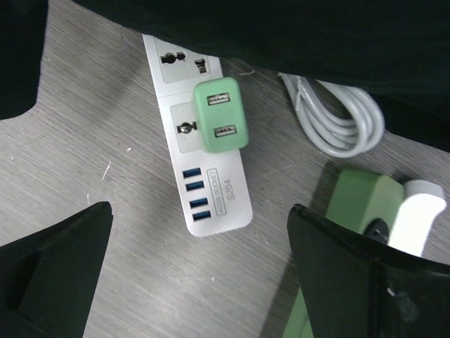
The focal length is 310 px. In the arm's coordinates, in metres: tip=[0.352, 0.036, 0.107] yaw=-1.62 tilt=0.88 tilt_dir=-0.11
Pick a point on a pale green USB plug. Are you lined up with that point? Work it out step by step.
Pale green USB plug: pixel (222, 127)
Spot straight below the gripper: (191, 198)
Offset right in the image ≈ 0.016 m
Offset up in the image ≈ 0.044 m
Image right, in the arm's axes = (cos(yaw), sin(yaw)) = (cos(-1.62), sin(-1.62)) = (-0.049, -0.999)
Image up, in the arm's axes = (-sin(yaw), cos(yaw)) = (0.999, -0.049)
Move = offset right × image right + offset up × image up = 0.016 × (-0.049, -0.999) + 0.044 × (0.999, -0.049) = (0.043, -0.018) m
Target = tip + move = (0.352, 0.036) + (0.043, -0.018) = (0.395, 0.018) m
Distance to move = √(0.043² + (-0.018)²) = 0.047 m
Lined up (within 0.02 m)? 0.047 ≥ 0.02, so no
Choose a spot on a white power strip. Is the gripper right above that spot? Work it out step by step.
White power strip: pixel (209, 172)
Spot straight below the gripper: (191, 198)
Offset right in the image ≈ 0.013 m
Offset up in the image ≈ 0.019 m
Image right, in the arm's axes = (cos(yaw), sin(yaw)) = (cos(-1.62), sin(-1.62)) = (-0.049, -0.999)
Image up, in the arm's axes = (-sin(yaw), cos(yaw)) = (0.999, -0.049)
Move = offset right × image right + offset up × image up = 0.013 × (-0.049, -0.999) + 0.019 × (0.999, -0.049) = (0.018, -0.014) m
Target = tip + move = (0.352, 0.036) + (0.018, -0.014) = (0.370, 0.022) m
Distance to move = √(0.018² + (-0.014)²) = 0.023 m
Lined up (within 0.02 m)? 0.023 ≥ 0.02, so no
